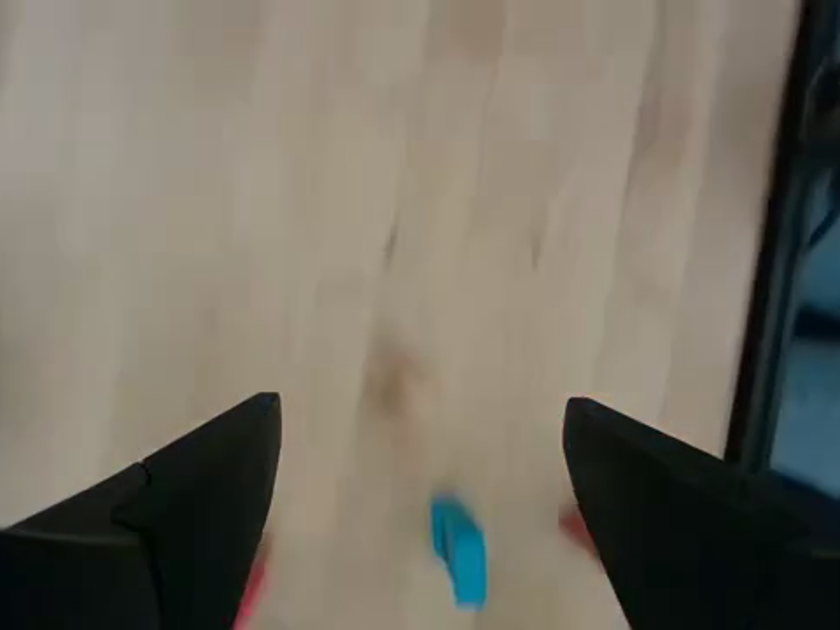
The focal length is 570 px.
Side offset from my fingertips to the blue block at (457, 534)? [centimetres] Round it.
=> Something like 3 centimetres to the right.
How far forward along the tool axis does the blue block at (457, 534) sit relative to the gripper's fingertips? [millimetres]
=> About 134 millimetres along the axis.
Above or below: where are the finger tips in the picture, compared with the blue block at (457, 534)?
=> The finger tips appear above the blue block at (457, 534) in the picture.
